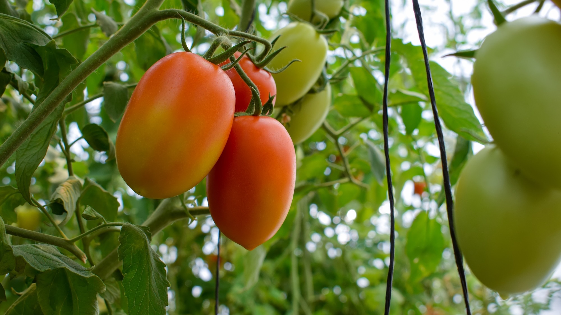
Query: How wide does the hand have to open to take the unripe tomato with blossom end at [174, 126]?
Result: 52mm.
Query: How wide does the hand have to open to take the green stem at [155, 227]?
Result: 12mm.
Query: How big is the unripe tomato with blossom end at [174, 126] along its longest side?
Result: 74mm.
